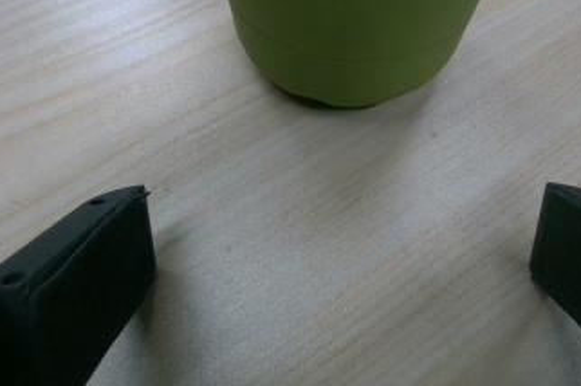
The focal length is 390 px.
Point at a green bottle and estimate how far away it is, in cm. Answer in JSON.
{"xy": [350, 20], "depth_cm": 8.5}
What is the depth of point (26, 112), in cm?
11.7
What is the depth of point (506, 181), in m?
0.109
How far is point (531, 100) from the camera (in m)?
0.122
